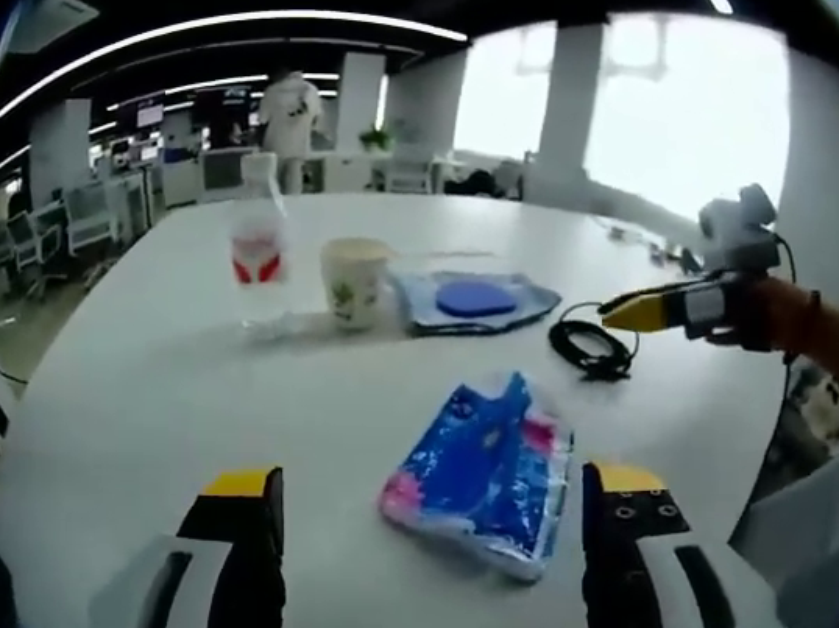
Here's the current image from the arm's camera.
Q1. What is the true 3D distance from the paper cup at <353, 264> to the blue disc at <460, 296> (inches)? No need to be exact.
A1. Somewhere around 6 in.

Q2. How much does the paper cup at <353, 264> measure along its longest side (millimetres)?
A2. It's 96 mm long.

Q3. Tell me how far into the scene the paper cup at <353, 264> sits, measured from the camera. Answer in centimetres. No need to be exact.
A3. I'd say 29 cm.

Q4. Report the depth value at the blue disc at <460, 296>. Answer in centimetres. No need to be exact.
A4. 41 cm from the camera.

